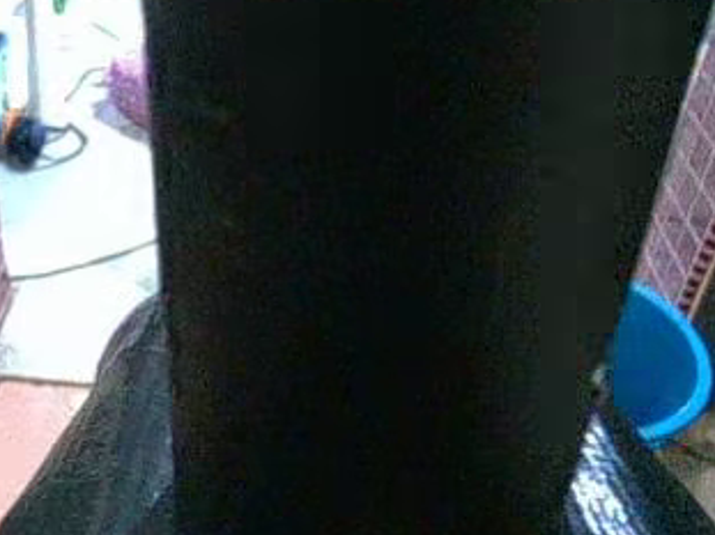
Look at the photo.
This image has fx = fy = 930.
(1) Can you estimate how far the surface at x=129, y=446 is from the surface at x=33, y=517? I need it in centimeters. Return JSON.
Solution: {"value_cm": 0.8}
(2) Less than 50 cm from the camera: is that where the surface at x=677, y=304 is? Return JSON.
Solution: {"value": false}
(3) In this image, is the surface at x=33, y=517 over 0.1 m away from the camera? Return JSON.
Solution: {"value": false}
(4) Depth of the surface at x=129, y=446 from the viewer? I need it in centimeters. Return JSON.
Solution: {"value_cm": 6.4}
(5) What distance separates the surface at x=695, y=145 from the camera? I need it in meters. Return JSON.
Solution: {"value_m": 1.092}
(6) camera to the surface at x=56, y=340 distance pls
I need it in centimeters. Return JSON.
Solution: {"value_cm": 118.2}
